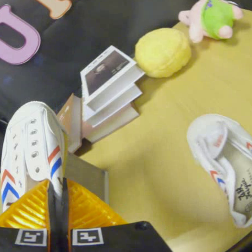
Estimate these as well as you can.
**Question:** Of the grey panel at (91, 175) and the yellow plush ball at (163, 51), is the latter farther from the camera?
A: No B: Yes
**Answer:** B

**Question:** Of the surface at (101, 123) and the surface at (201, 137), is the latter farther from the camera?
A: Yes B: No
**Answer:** B

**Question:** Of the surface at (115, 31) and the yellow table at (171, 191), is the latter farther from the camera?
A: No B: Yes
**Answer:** A

